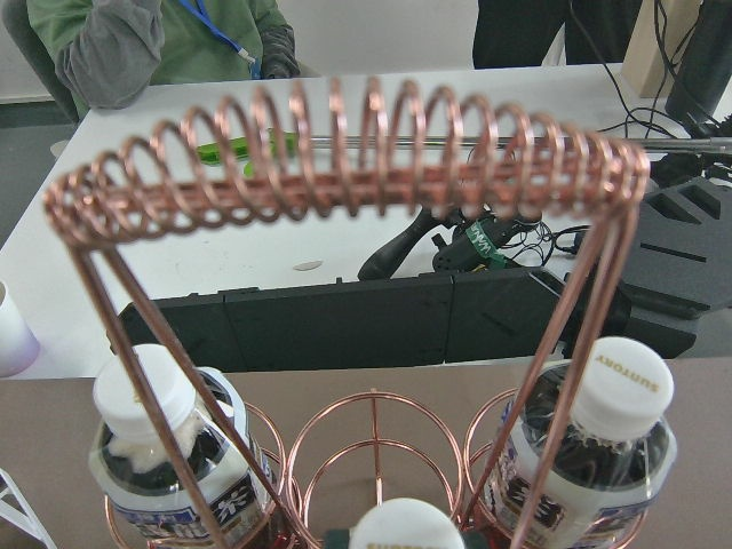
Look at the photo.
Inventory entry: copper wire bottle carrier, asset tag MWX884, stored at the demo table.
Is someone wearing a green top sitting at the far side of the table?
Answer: Yes, in green with grey sleeves
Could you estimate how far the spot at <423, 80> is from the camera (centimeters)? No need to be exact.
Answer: 95
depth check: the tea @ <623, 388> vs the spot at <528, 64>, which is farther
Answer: spot at <528, 64>
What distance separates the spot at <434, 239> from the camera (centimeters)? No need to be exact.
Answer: 61
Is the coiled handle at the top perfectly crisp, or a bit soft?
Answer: A bit soft and blurry
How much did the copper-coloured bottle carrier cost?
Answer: The photo doesn't show what the carrier cost.
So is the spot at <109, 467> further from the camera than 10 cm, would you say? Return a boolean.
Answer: True
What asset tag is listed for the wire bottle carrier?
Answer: MWX884
